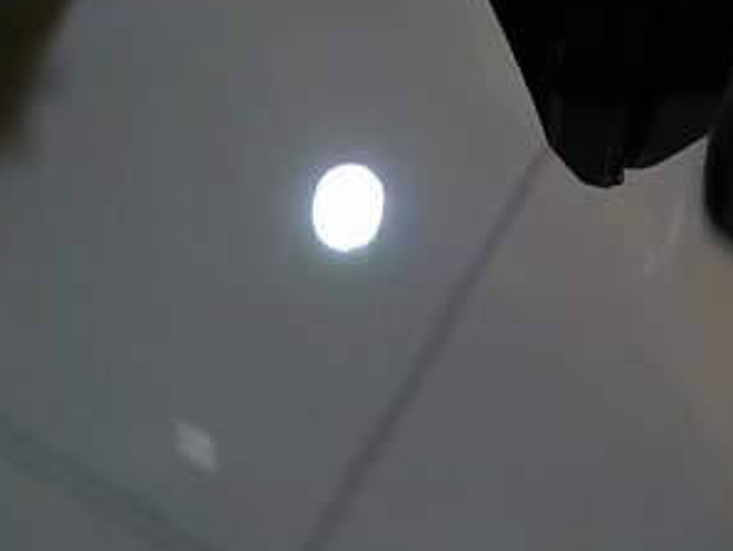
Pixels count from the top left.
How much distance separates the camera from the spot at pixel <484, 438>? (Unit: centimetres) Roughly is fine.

Close to 67 cm.

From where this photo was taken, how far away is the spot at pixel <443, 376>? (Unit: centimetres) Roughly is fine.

Estimated at 67 cm.

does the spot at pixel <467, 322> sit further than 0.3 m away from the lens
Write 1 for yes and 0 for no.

1

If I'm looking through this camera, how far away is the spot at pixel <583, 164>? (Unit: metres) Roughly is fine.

0.10 m.

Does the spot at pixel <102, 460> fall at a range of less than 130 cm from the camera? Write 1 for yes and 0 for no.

1

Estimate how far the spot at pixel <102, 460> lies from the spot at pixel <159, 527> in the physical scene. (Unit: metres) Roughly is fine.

Somewhere around 0.06 m.

